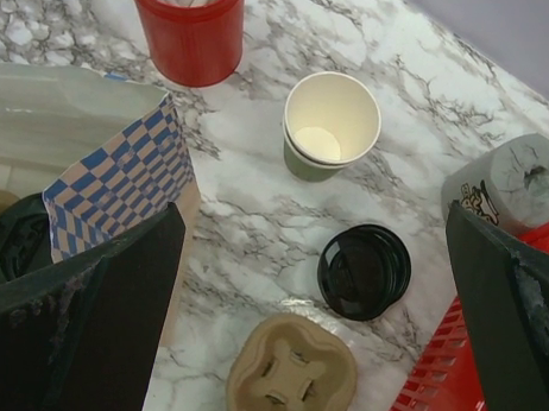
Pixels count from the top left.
Only counting the approach direction, the cup @ column 333, row 119 is forward of the fingertip plane by 23 cm.
To center on the black lid @ column 365, row 263, the arm must translate right.
Along the camera's viewing axis, the black lid @ column 365, row 263 is 50 cm out.
